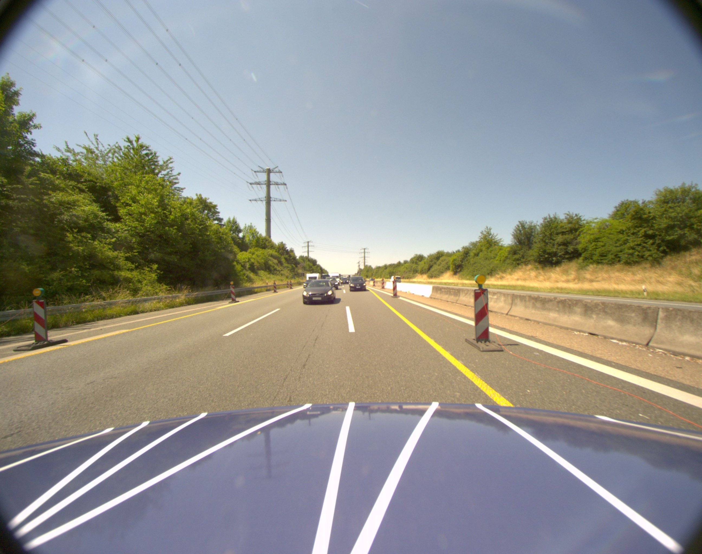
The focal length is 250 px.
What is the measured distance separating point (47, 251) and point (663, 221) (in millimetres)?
45807

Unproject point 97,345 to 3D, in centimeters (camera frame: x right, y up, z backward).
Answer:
(-699, -181, -676)

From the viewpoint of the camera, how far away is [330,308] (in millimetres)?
13185

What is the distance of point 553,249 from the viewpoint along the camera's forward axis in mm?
34411

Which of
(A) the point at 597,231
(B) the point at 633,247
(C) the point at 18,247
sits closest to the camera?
(C) the point at 18,247

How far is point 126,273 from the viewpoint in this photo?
15.0m

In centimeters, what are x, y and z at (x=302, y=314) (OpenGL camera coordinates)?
(-228, -158, -1124)

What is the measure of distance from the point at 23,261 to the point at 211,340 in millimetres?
11328

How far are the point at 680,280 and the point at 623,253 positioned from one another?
24.1ft

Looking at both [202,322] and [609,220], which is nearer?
[202,322]

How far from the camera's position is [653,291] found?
1835cm

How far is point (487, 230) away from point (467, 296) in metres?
50.8

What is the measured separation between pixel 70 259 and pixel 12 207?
9.02 ft

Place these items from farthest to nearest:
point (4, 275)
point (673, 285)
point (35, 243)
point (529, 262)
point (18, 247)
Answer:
point (529, 262) > point (673, 285) > point (35, 243) > point (18, 247) > point (4, 275)

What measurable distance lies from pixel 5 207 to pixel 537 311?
21543 mm

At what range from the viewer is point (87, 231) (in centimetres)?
1503

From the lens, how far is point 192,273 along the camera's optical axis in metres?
22.9

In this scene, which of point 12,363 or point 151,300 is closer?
point 12,363

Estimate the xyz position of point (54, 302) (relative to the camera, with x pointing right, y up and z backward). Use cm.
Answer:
(-1313, -101, -1087)

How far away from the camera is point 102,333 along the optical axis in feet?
27.7

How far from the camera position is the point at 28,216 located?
1188 cm

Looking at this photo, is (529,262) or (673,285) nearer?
(673,285)

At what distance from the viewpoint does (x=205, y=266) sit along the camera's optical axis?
81.2 feet
